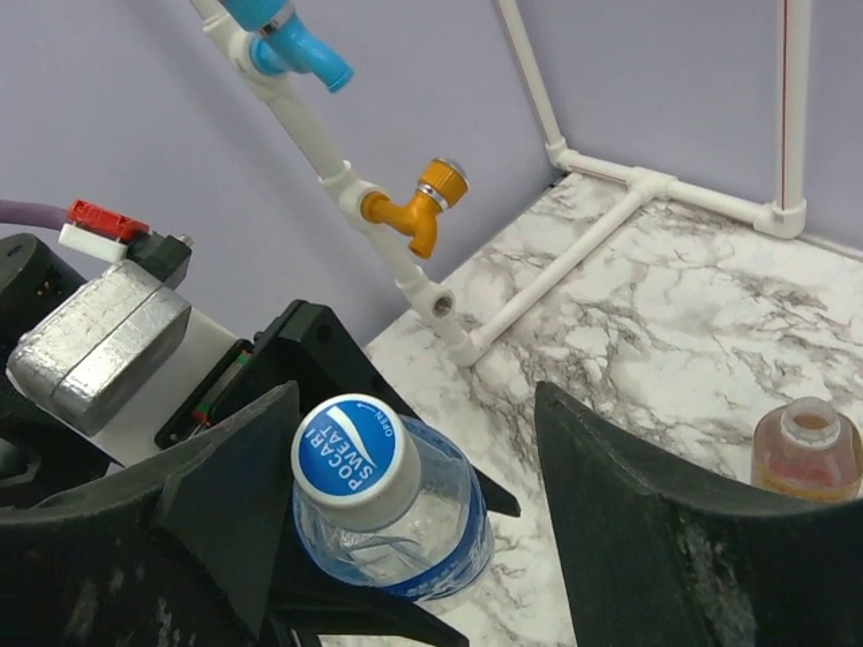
Q: Going sideways from the right border of the picture to the cap at (x=355, y=458), would the path cross the bare-necked bottle at (x=807, y=457)'s horizontal position?
A: no
B: yes
A: B
Q: If the arm must stay on the far side of the cap at (x=355, y=458) from the bare-necked bottle at (x=807, y=457), which side of the cap at (x=355, y=458) should it be on, right or left?
A: right
B: left
A: B
